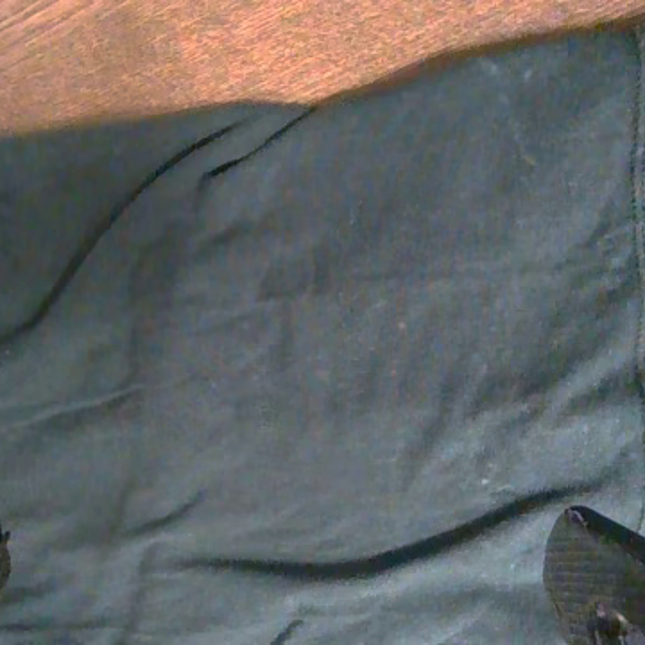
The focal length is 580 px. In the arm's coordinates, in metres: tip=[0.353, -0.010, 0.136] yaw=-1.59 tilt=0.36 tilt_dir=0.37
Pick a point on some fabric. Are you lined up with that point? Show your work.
Fabric: pixel (287, 339)
Spot straight below the gripper: (329, 371)
Error right in the picture ~ -0.018 m
Error up in the picture ~ 0.014 m
Picture right, in the arm's axes = (cos(yaw), sin(yaw)) = (cos(-1.59), sin(-1.59)) = (-0.019, -1.000)
Picture up, in the arm's axes = (-sin(yaw), cos(yaw)) = (1.000, -0.019)
Move = error right * picture right + error up * picture up = -0.018 * (-0.019, -1.000) + 0.014 * (1.000, -0.019) = (0.014, 0.018) m
Goal = tip + move = (0.353, -0.010) + (0.014, 0.018) = (0.367, 0.008) m
Length of the move = sqrt(0.014**2 + 0.018**2) = 0.023 m
Lined up (within 0.02 m)? 0.023 >= 0.02, so no
